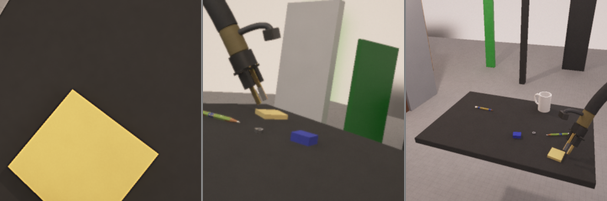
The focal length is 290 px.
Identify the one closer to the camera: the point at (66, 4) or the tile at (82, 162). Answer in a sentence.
Of the point at (66, 4) and the tile at (82, 162), the camera is closer to the tile at (82, 162).
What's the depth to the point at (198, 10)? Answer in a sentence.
The distance between the lens and the point at (198, 10) is 7.1 in.
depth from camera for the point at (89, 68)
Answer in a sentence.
The point at (89, 68) appears at a camera distance of 6.8 in.
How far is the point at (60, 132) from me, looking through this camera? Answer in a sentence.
The camera sees the point at (60, 132) at a depth of 6.1 in.
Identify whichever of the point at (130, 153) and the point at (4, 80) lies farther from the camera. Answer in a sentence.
Checking the point at (130, 153) against the point at (4, 80), the farther from the camera turns out to be the point at (4, 80).
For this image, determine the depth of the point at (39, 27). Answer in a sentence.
The point at (39, 27) has a depth from the camera of 7.2 in.
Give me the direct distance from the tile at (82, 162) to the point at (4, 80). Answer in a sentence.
The tile at (82, 162) and the point at (4, 80) sit about 2.7 in from each other.
